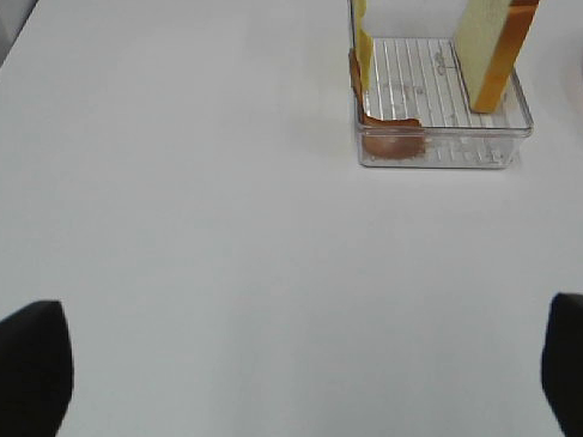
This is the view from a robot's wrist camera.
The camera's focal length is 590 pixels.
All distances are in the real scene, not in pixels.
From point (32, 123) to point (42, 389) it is 44.4 centimeters.
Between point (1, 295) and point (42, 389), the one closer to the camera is point (42, 389).
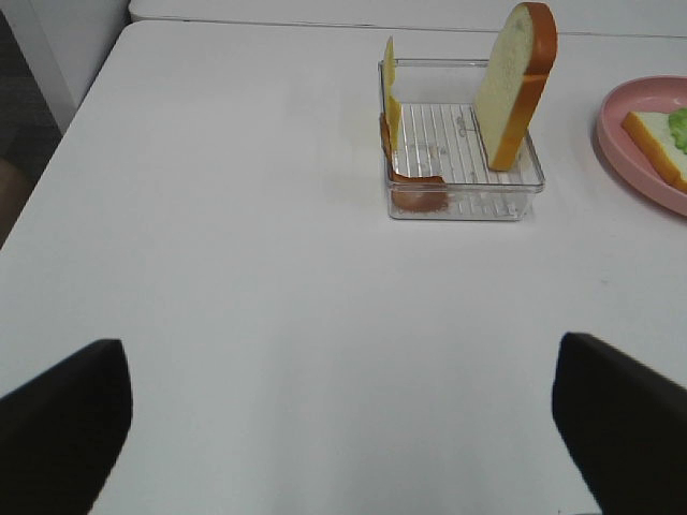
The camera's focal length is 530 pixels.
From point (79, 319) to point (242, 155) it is 21.5 centimeters.
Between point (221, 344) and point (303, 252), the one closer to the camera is point (221, 344).
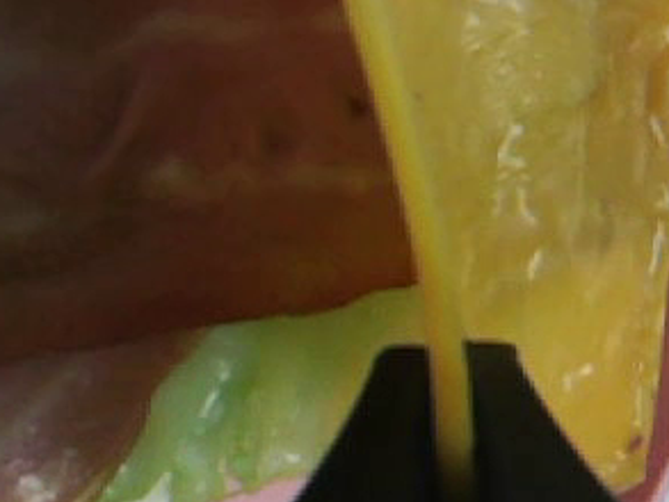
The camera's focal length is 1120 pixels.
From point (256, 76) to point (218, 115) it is 0.6 centimeters.
